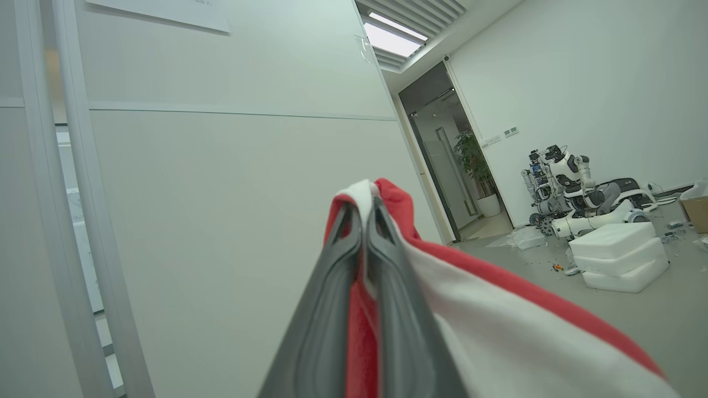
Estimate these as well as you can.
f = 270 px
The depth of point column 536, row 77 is 11.2 feet.
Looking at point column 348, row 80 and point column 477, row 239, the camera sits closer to point column 348, row 80.
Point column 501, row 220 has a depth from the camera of 15.2 feet.
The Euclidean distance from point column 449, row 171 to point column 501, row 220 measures 4.0 feet.
